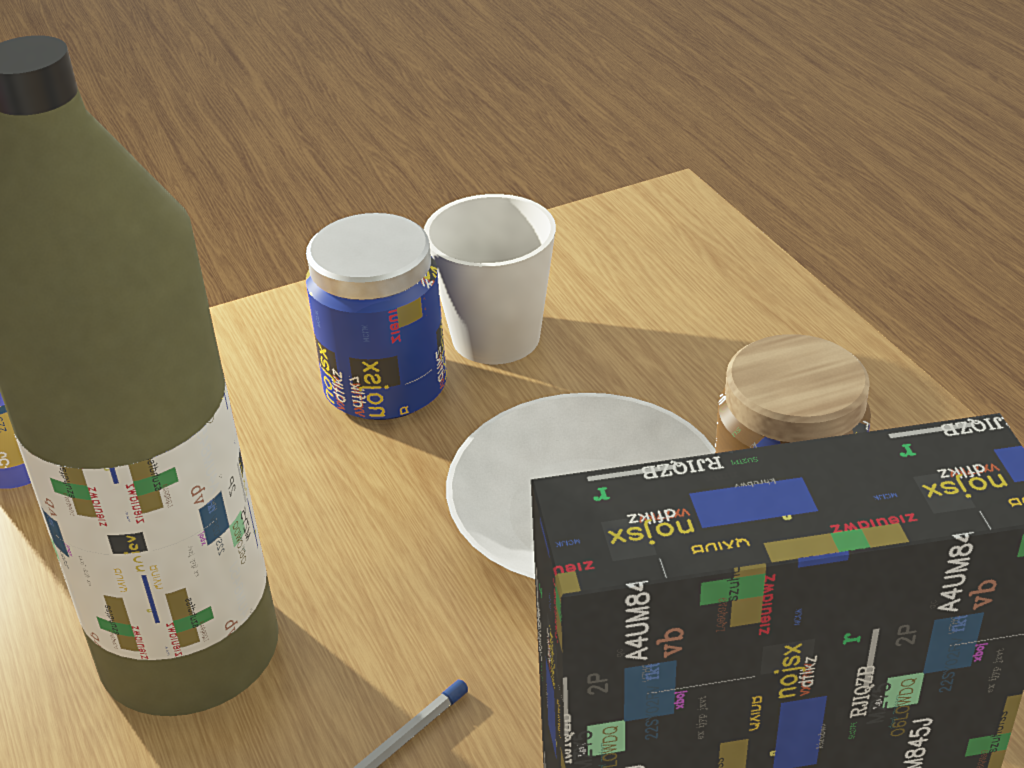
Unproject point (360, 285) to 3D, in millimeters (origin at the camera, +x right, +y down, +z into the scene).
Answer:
(-81, -52, 752)

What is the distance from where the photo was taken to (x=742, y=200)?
8.374 ft

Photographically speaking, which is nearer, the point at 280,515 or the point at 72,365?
the point at 72,365

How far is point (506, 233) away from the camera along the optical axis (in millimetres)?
860

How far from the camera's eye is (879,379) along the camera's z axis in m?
0.825

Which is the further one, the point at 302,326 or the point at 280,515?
the point at 302,326

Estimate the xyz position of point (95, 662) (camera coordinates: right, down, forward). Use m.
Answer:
(-0.194, 0.130, 0.660)

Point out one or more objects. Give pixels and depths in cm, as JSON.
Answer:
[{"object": "cup", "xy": [493, 293], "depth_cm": 80.8}]

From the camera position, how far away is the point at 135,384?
1.768 ft

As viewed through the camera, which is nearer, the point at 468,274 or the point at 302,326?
the point at 468,274

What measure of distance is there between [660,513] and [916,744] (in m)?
0.141

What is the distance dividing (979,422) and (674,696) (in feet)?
0.458

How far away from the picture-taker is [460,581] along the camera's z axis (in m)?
0.714

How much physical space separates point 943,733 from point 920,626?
6.3 centimetres

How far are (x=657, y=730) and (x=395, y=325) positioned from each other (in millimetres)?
346

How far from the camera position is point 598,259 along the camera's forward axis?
93.3 cm

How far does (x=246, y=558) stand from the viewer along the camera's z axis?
2.079ft

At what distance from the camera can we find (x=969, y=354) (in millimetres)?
2180
